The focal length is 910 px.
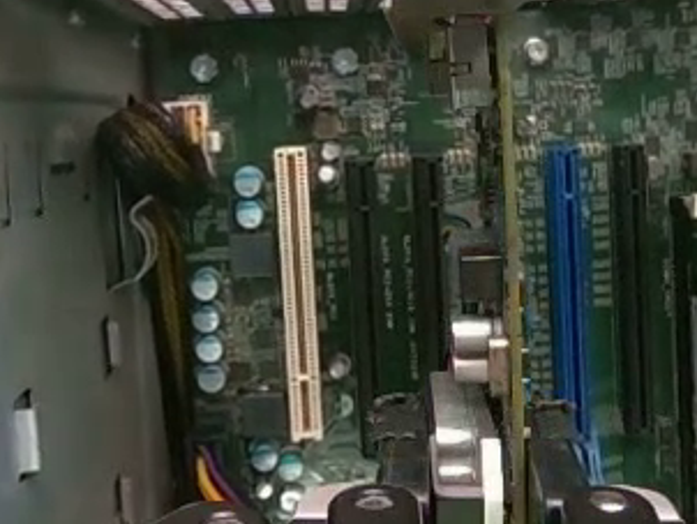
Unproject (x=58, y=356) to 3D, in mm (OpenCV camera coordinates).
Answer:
(-55, 18, 182)

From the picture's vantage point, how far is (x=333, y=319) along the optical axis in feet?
0.918

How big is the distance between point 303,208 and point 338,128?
0.029 meters

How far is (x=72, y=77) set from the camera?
194mm

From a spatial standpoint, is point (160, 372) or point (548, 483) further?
point (160, 372)

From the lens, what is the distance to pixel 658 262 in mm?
279

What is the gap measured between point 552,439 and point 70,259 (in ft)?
0.346

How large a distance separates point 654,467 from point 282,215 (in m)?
0.142

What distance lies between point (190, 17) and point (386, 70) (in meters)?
0.059

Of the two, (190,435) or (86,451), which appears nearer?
(86,451)

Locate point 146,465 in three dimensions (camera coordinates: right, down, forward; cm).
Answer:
(-5.4, 5.4, 25.7)

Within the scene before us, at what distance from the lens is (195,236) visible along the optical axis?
27.5 centimetres

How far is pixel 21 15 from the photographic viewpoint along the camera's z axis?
0.162 m

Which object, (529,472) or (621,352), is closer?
(529,472)

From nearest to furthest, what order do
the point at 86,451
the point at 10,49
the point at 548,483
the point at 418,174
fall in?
1. the point at 548,483
2. the point at 10,49
3. the point at 86,451
4. the point at 418,174

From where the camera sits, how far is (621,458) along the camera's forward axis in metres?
0.287

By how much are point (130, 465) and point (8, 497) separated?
90 mm

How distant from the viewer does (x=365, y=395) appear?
280 mm

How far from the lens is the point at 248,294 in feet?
0.911

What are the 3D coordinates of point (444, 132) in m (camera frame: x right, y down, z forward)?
(0.029, -0.039, 0.273)

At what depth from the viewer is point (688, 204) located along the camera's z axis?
0.262m

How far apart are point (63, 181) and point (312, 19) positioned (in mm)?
107

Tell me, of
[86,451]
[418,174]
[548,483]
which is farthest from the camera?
[418,174]
